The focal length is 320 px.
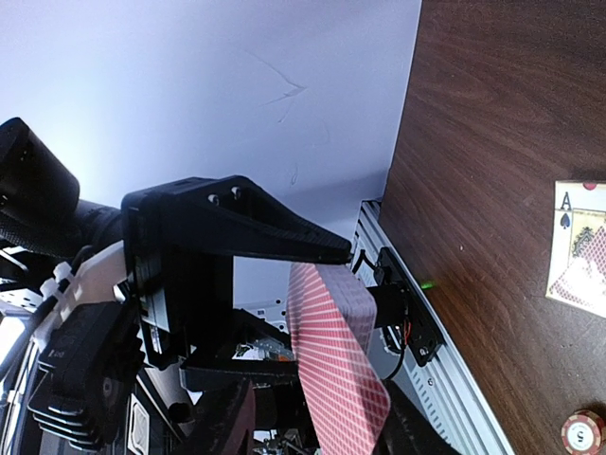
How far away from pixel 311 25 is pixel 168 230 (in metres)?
0.40

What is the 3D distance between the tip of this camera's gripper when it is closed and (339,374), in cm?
1.1

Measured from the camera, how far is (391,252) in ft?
1.67

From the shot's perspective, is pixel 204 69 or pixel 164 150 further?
pixel 164 150

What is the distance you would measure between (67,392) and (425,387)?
1.463 feet

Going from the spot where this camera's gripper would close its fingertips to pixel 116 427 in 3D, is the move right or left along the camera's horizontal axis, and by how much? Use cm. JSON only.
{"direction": "left", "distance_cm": 7.1}

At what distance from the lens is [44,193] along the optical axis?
0.426 feet

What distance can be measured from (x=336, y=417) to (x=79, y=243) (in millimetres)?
166

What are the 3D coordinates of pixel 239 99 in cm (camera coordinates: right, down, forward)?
(-10.4, -19.0, 45.3)

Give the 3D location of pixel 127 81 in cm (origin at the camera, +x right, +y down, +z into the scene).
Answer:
(-27.0, -21.4, 39.6)

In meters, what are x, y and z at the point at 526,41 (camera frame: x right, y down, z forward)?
(0.198, -0.166, 0.210)

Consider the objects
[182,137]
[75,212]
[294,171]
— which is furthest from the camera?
[294,171]

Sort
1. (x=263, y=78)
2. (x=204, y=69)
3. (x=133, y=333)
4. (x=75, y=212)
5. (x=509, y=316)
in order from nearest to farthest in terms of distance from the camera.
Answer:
(x=133, y=333) < (x=75, y=212) < (x=509, y=316) < (x=204, y=69) < (x=263, y=78)

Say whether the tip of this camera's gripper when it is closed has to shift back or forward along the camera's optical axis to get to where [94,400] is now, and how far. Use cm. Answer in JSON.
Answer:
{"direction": "back", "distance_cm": 1.9}

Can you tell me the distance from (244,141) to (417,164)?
0.27m

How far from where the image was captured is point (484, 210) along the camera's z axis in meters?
0.30

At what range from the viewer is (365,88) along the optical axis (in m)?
0.47

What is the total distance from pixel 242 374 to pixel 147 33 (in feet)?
1.48

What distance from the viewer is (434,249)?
1.295 ft

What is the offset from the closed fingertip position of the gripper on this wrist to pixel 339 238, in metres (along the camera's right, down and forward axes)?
(0.013, -0.049, 0.052)

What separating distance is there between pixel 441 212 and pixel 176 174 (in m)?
0.41

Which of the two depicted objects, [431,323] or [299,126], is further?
[299,126]

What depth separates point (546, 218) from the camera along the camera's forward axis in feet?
0.72

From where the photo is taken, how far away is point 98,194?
496mm

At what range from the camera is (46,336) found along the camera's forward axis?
0.256 ft

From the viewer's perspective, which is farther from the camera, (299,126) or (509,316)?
(299,126)

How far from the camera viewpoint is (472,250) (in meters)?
0.32
